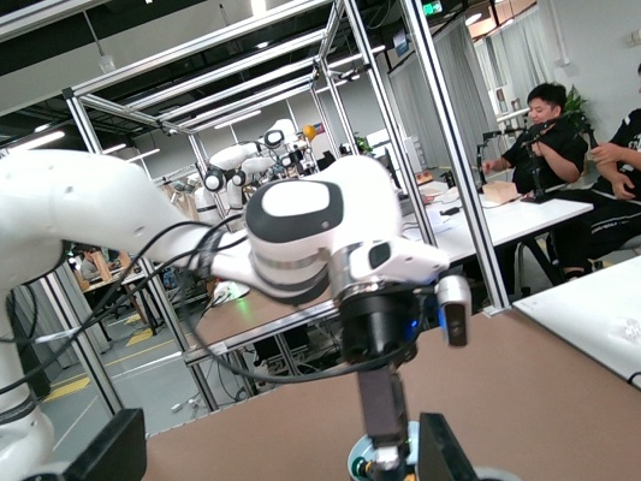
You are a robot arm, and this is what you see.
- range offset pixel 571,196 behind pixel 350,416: 133.4 centimetres
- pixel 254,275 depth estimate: 55.0 centimetres
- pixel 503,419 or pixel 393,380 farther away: Pixel 503,419
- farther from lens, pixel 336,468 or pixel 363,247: Pixel 336,468
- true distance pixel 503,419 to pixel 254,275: 64.5 centimetres
